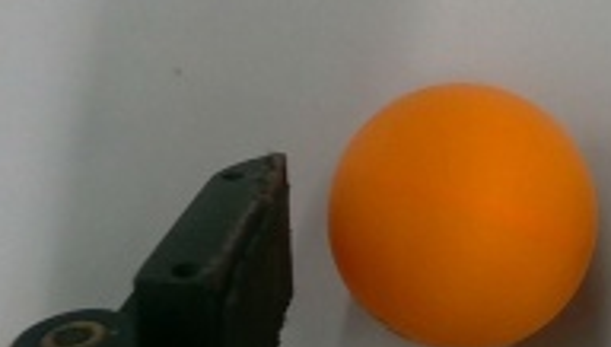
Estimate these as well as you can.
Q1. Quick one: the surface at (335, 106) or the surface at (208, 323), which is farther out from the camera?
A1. the surface at (335, 106)

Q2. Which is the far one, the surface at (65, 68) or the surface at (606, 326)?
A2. the surface at (65, 68)

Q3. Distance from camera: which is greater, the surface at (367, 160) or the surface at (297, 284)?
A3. the surface at (297, 284)

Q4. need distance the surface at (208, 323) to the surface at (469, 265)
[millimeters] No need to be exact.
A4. approximately 35 millimetres

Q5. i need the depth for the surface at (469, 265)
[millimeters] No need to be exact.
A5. approximately 86 millimetres

